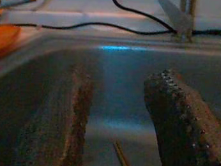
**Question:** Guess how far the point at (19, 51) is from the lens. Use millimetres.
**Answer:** 398 millimetres.

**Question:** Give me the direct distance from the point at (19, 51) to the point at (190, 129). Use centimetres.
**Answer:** 37.1 centimetres.

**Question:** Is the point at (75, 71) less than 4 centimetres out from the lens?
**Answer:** No.

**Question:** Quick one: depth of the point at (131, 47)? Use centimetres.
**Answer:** 43.4 centimetres.

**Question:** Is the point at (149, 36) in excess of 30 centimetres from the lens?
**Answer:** Yes.

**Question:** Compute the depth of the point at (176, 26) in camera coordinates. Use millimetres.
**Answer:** 430 millimetres.

